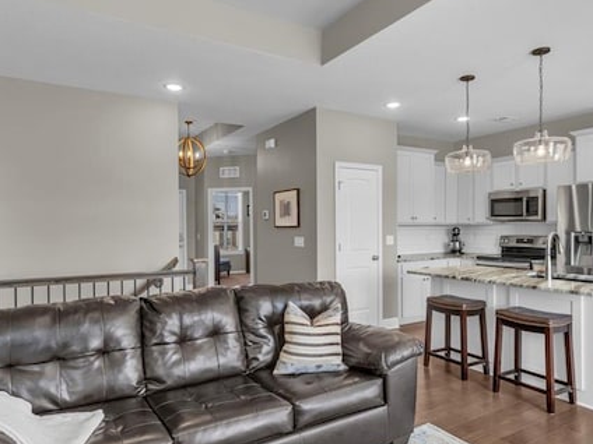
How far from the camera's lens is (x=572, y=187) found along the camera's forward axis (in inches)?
186

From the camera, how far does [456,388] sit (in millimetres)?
3394

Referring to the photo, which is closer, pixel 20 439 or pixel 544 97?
pixel 20 439

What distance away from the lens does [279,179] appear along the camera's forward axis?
5736 mm

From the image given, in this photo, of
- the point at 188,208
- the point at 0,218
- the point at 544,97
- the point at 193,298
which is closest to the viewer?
the point at 193,298

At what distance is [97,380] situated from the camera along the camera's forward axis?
2.17 meters

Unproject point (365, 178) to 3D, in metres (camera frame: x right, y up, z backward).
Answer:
(0.87, 0.55, -5.31)

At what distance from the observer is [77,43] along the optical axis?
10.5ft

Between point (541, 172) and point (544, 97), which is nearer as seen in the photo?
point (544, 97)

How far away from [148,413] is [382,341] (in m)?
1.35

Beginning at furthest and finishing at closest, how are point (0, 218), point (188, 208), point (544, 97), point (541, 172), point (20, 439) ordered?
point (188, 208) → point (541, 172) → point (544, 97) → point (0, 218) → point (20, 439)

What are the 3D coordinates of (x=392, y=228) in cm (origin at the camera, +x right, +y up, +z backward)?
(126, -9, -551)

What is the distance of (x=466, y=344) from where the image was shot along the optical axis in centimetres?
359

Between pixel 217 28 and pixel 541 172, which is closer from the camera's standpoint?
pixel 217 28

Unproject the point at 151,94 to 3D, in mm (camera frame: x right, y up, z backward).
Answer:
(-1510, 1331, -4436)

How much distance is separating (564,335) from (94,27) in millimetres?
4019

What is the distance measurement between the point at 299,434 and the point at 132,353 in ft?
3.30

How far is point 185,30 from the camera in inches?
120

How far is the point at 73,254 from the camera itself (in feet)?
13.7

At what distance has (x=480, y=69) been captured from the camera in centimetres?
371

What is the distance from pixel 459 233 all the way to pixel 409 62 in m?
4.08

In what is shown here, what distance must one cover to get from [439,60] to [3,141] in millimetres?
3944

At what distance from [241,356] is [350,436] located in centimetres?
78
